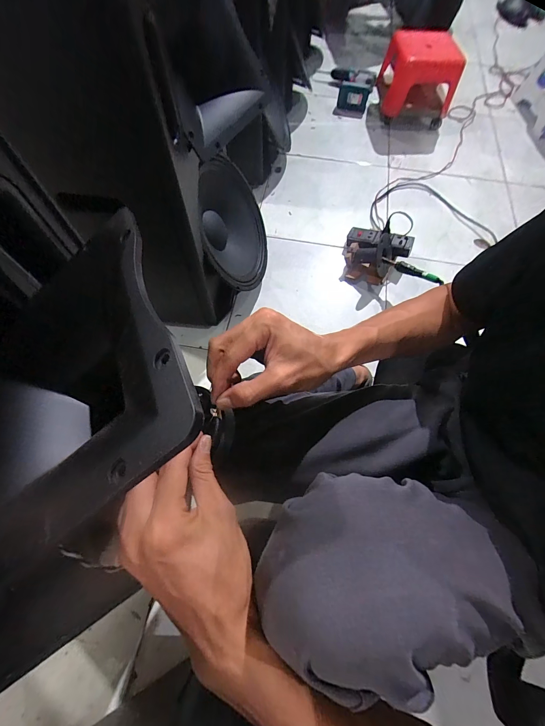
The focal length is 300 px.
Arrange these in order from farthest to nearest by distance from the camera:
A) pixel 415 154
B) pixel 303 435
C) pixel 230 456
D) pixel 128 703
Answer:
pixel 415 154 > pixel 128 703 > pixel 303 435 > pixel 230 456

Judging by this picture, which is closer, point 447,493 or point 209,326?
point 447,493

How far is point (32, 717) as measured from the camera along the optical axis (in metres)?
0.463

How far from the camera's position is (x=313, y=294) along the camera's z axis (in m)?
0.804

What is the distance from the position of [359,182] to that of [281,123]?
298 millimetres

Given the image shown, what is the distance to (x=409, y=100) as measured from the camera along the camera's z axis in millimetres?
1063

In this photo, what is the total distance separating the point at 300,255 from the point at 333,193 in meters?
0.258

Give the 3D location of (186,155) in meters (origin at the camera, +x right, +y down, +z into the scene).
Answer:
(-0.127, -0.305, 0.440)

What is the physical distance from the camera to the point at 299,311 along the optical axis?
0.781 metres

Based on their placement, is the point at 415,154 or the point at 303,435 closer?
the point at 303,435

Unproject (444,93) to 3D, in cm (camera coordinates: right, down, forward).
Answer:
(60.2, -94.3, 104.5)

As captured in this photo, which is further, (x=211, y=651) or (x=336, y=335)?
(x=336, y=335)

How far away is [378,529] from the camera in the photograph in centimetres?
15.4

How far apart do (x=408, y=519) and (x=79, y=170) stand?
53.6 cm

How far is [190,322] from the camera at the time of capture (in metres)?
0.723

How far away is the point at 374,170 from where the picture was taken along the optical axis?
99.9 centimetres

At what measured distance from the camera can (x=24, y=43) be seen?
0.941 ft

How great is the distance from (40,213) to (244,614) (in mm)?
327

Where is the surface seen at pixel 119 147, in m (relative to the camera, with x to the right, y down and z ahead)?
(-0.191, -0.269, 0.373)

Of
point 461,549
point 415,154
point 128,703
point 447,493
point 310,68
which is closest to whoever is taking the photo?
point 461,549

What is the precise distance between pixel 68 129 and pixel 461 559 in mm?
556

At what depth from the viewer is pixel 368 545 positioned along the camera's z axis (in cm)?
14.8

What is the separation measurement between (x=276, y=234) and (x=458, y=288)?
631 millimetres
